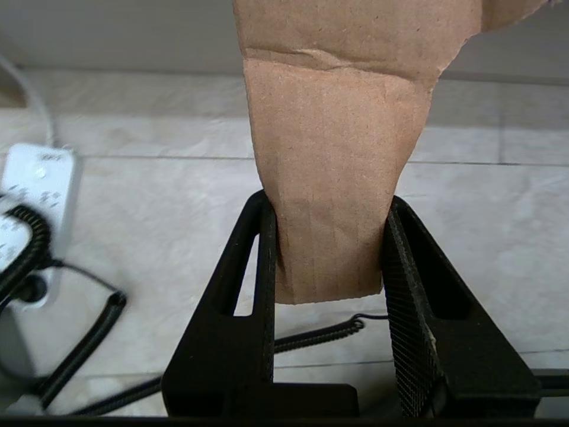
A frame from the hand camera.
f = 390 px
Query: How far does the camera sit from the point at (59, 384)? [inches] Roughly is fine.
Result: Approx. 22 in
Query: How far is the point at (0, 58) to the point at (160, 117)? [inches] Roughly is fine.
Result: Approx. 8 in
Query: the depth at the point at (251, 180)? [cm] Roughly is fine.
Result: Approx. 62 cm
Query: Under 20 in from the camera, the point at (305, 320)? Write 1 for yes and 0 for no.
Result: 0
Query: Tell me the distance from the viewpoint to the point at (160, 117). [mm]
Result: Approx. 606 mm
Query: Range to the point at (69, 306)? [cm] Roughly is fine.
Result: Approx. 59 cm
